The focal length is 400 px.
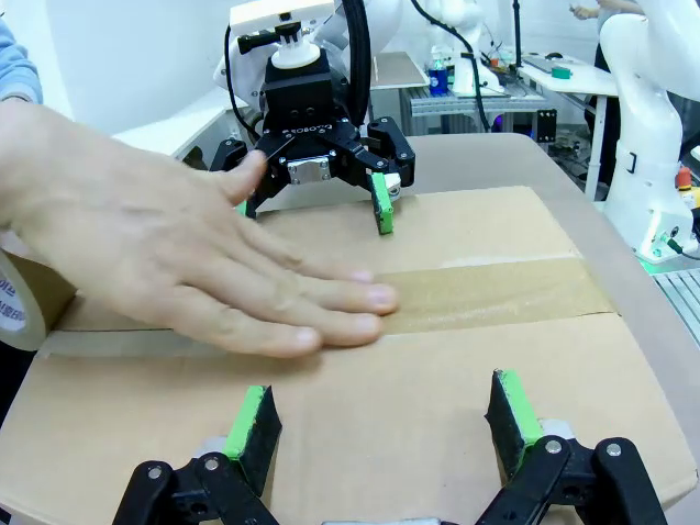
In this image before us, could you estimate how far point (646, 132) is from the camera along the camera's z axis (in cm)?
45.9

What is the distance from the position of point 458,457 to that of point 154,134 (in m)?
1.197

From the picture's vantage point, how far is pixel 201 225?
6.85 inches

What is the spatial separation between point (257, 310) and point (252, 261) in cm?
2.4

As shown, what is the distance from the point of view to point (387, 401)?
0.148 meters

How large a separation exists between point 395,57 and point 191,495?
7.579ft

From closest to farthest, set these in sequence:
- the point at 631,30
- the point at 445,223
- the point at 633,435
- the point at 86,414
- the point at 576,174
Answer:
the point at 633,435
the point at 86,414
the point at 445,223
the point at 631,30
the point at 576,174

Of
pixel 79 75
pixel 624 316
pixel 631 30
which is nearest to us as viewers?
pixel 624 316

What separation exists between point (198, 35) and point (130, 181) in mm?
2831

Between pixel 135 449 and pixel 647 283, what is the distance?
436 mm

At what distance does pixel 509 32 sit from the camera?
2.415m

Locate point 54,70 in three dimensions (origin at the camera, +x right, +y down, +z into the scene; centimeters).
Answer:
(-116.0, -76.0, 112.7)

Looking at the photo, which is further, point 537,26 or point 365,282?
point 537,26

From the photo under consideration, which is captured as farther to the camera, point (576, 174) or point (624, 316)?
point (576, 174)

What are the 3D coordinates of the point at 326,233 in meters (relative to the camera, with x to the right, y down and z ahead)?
(-0.015, -0.019, 0.266)

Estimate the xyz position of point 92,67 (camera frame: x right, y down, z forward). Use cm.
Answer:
(-110.8, -84.7, 132.4)

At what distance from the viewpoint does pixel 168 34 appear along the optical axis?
6.393ft

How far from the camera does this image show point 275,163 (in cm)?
28.7

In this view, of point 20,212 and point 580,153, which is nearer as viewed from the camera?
point 20,212

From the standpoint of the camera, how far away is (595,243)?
0.389 metres

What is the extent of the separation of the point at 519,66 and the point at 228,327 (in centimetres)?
203.8

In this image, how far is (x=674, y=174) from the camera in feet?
1.585

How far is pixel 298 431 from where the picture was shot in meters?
0.141
